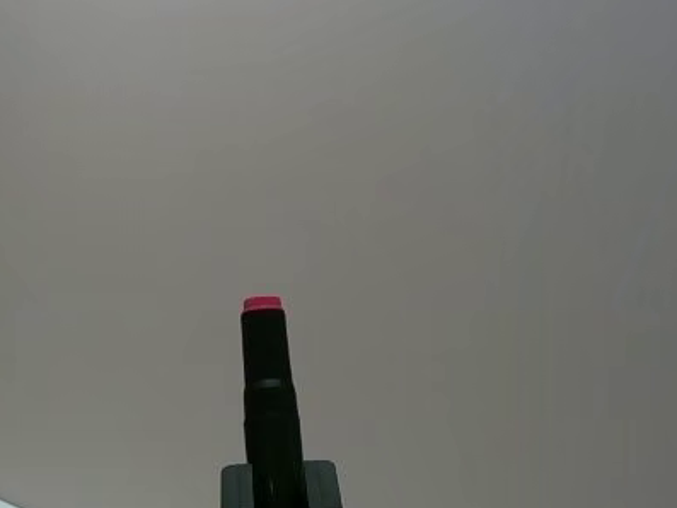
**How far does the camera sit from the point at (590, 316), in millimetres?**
399mm.

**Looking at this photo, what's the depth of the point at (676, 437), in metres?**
0.379m.

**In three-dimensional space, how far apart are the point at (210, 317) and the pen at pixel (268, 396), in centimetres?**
38.9cm.

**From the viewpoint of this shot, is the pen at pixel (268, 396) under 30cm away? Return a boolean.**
True

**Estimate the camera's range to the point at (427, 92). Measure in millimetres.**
444mm.

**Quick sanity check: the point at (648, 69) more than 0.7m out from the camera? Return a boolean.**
False

